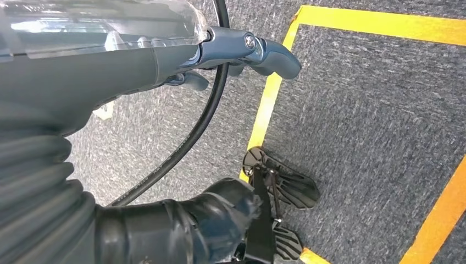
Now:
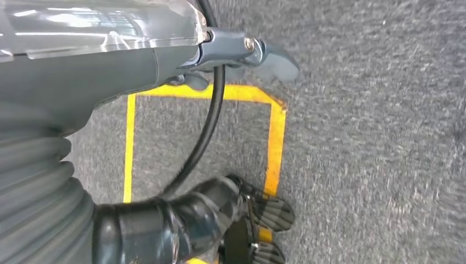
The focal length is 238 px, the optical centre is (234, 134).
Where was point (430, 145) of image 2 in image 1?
out of view
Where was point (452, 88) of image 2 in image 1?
out of view
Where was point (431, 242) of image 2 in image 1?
out of view
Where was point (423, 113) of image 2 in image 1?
out of view
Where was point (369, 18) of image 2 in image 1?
out of view
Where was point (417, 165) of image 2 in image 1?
out of view
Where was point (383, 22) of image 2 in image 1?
out of view
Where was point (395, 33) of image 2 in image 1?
out of view
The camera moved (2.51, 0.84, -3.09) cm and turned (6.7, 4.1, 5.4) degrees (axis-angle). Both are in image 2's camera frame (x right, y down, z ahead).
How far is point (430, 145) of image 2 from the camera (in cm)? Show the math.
Match in image 1: out of view, so can't triangulate
Depth by eye: about 33.5 cm
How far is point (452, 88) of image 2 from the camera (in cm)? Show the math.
Match in image 1: out of view, so can't triangulate
Depth by eye: about 31.4 cm
